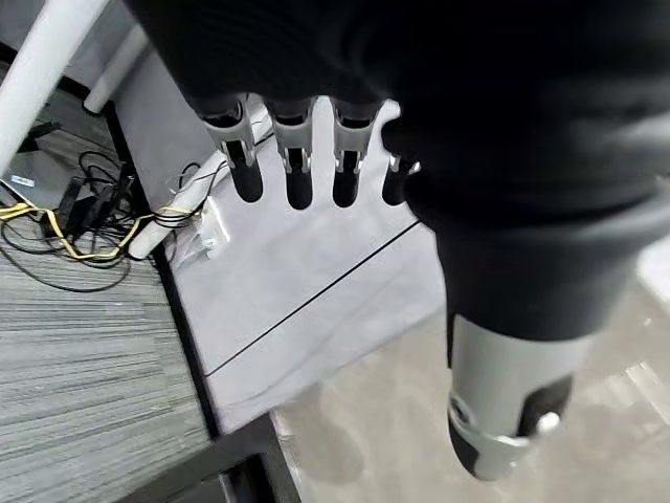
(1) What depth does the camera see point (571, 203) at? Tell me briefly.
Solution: Maybe 51 millimeters.
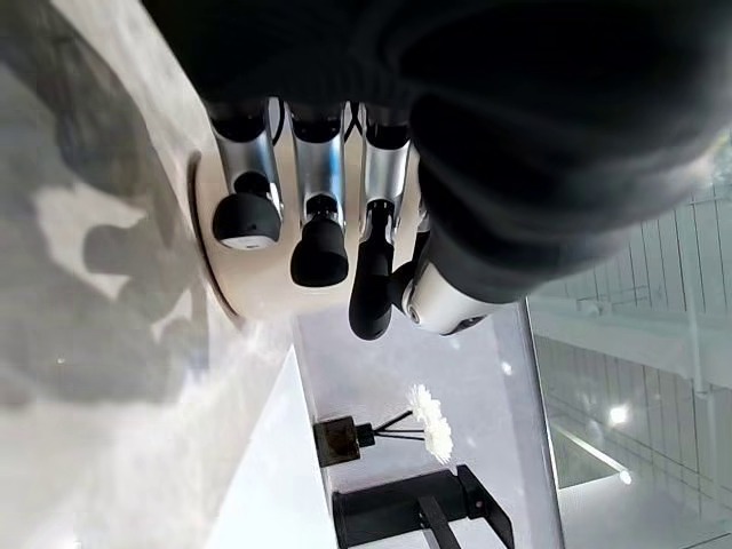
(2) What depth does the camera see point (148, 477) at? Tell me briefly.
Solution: Maybe 75 millimeters.
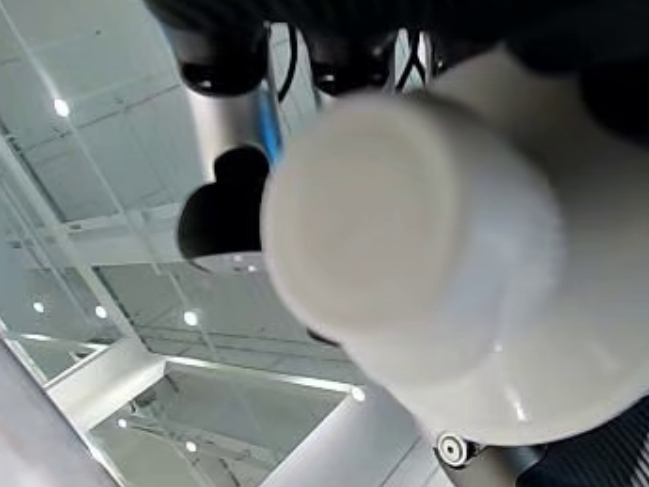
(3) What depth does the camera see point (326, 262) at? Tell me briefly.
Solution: Maybe 72 millimeters.
